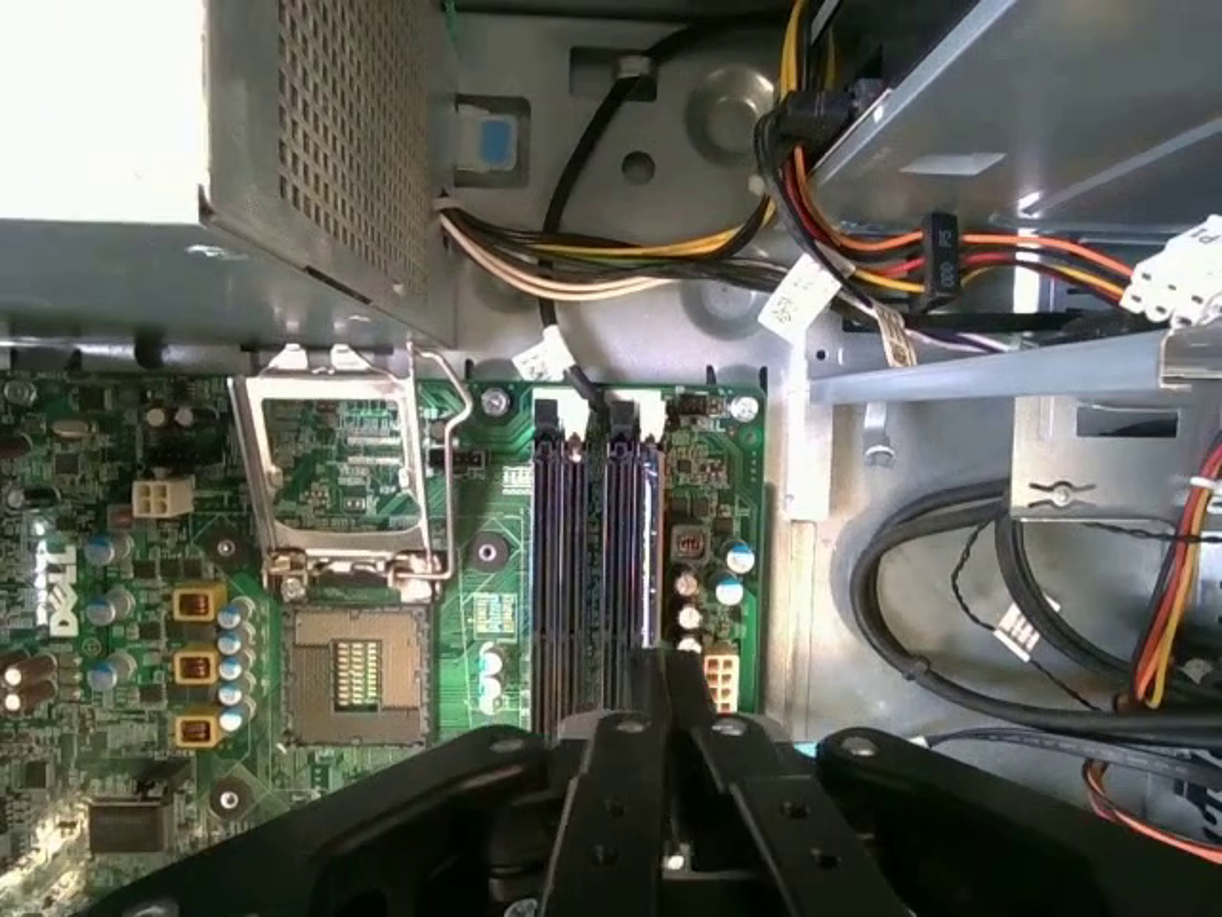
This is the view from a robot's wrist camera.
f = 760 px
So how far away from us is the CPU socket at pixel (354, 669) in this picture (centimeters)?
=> Roughly 21.8 cm.
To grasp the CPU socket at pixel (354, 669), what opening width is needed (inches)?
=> Roughly 1.5 in.
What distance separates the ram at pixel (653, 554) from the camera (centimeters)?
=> Roughly 20.1 cm.
